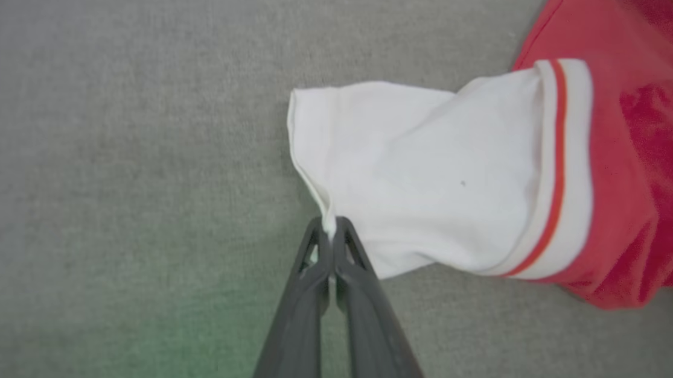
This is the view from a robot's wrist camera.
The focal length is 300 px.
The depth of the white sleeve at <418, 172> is 11.8 cm.
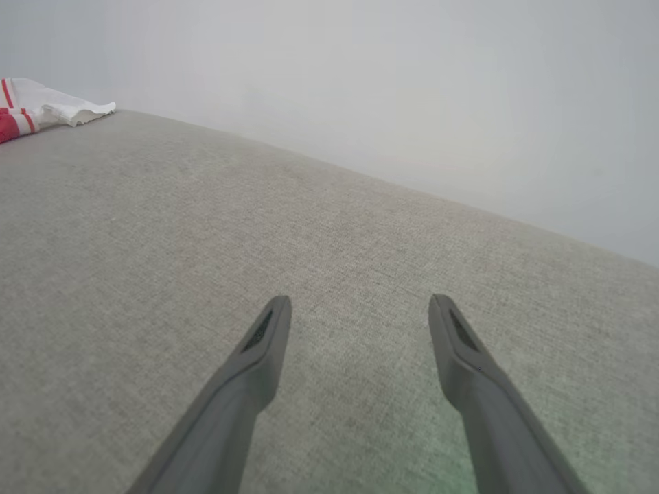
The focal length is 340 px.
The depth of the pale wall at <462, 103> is 35.3 cm.
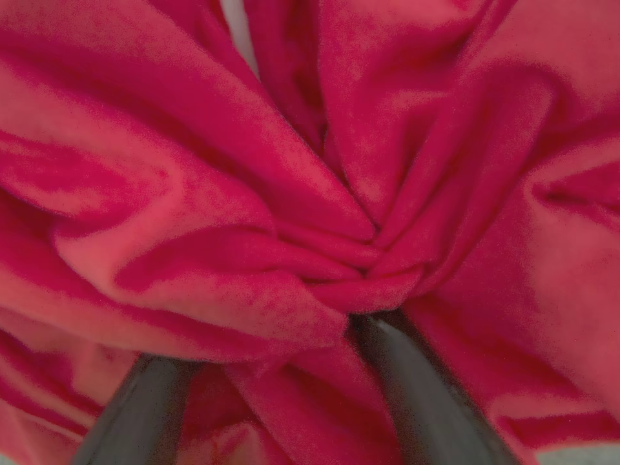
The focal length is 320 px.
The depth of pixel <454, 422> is 5.9 cm.
